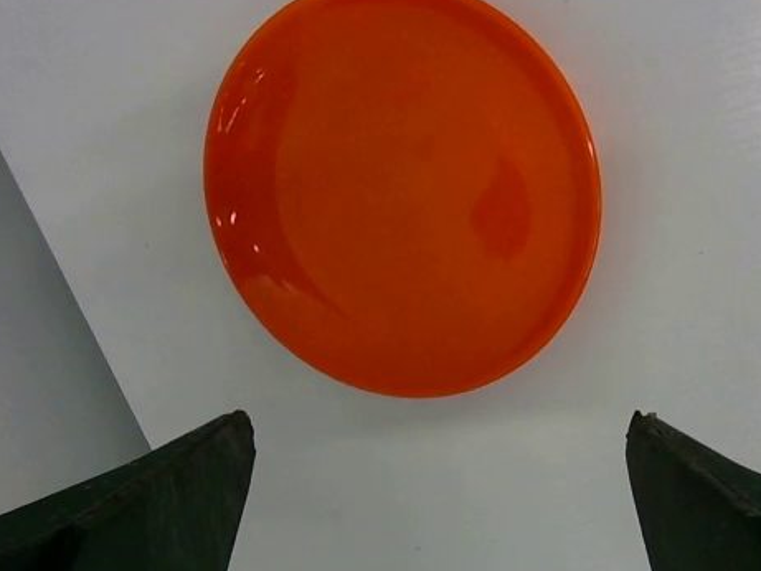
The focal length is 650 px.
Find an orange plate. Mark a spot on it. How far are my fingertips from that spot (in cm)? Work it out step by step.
Where the fingertips would meet: at (437, 428), depth ≈ 14.9 cm
Orange plate: at (403, 177), depth ≈ 24.1 cm
Ahead = object depth - fingertip depth = 24.1 - 14.9 = 9.2 cm
Right of the fingertips ≈ -1.7 cm
Down from the fingertips ≈ -8.2 cm
Distance = √(ahead² + right² + down²) = √(9.2² + (-1.7)² + (-8.2)²) = 12.4 cm
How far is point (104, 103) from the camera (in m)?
0.265
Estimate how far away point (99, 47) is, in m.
0.257
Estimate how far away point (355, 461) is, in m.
0.303
